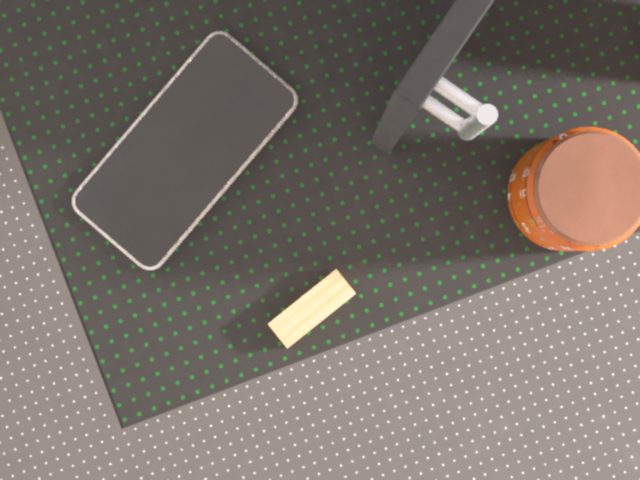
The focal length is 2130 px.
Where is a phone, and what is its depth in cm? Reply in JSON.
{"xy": [184, 150], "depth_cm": 137.0}
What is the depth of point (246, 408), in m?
2.274
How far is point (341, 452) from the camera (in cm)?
227.4
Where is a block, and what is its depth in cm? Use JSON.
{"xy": [311, 308], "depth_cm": 135.9}
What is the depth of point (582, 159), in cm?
122.6
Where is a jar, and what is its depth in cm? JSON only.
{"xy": [577, 191], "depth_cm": 122.6}
